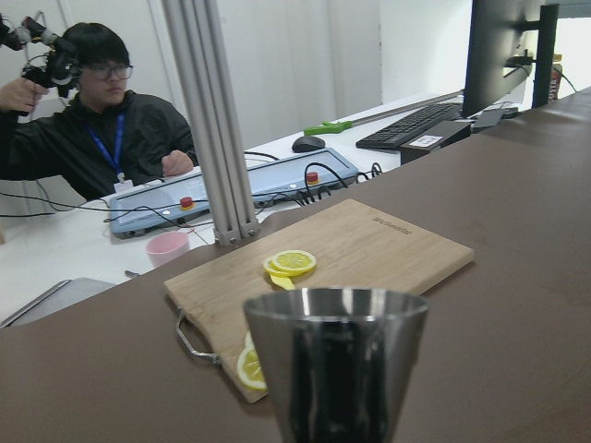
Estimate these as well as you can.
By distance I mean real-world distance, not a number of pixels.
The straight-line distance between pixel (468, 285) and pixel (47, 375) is 48.9 cm.
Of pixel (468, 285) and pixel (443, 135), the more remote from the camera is pixel (443, 135).
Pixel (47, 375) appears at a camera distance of 47.3 cm.
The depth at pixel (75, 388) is 45.1 cm.
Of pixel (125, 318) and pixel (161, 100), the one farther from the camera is pixel (161, 100).
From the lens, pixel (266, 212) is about 98.1 cm away.
